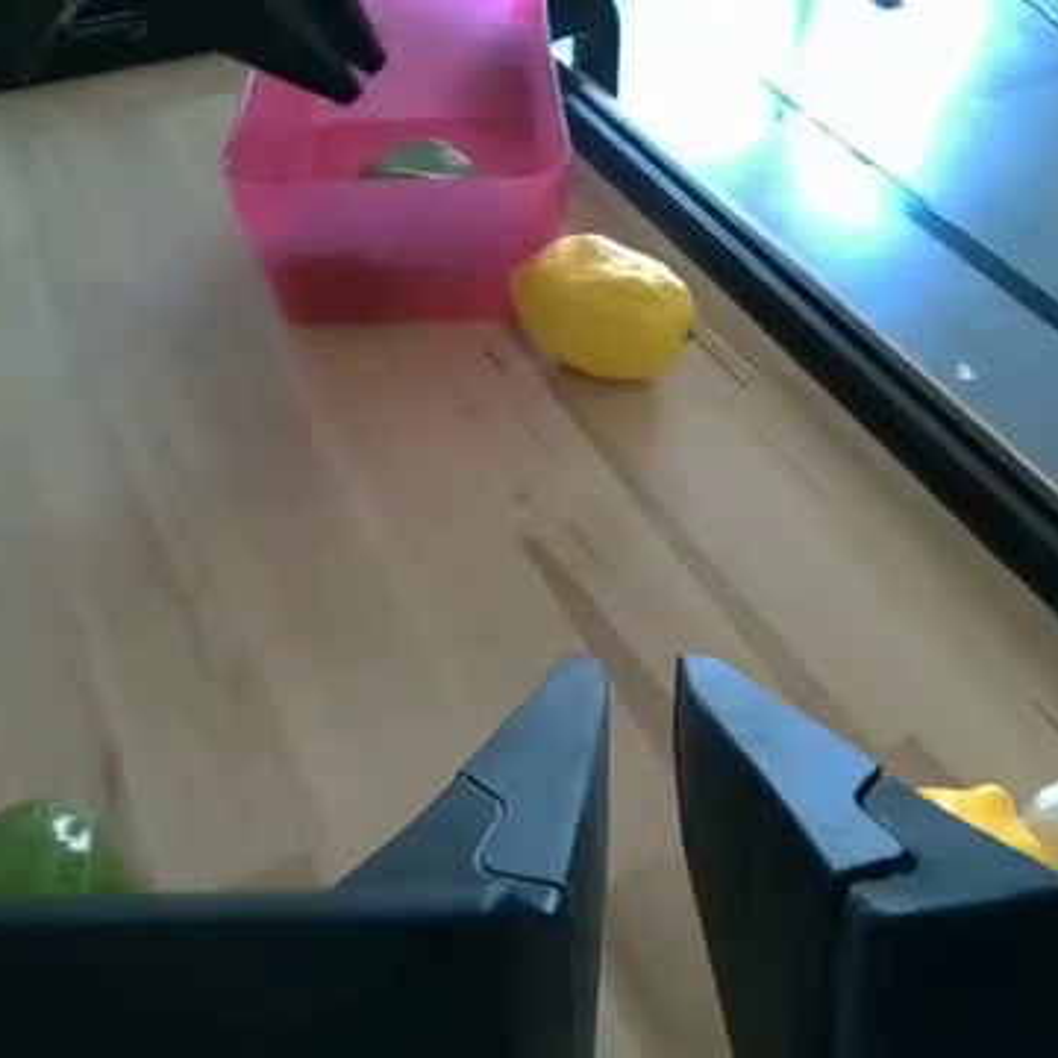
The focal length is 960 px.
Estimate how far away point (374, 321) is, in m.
0.389
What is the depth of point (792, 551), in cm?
31.9
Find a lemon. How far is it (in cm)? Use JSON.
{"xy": [606, 301], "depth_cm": 34.0}
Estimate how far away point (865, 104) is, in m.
2.382
